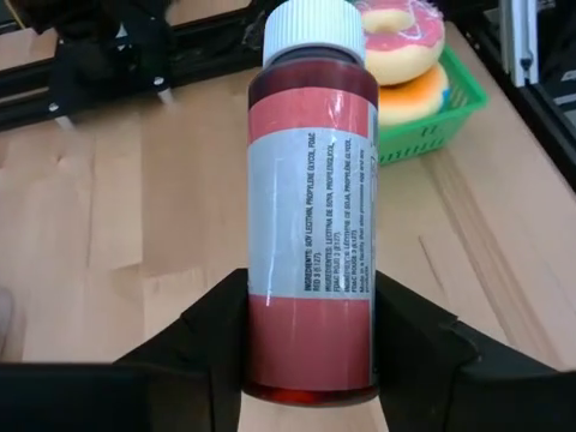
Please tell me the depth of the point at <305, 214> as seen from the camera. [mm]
83 mm.
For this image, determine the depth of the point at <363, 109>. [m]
0.090 m.
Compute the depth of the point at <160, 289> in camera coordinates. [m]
0.288 m.
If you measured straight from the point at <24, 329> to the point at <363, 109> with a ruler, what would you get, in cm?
31.1 cm.
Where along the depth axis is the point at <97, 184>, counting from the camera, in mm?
345 mm.
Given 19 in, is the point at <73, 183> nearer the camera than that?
Yes.
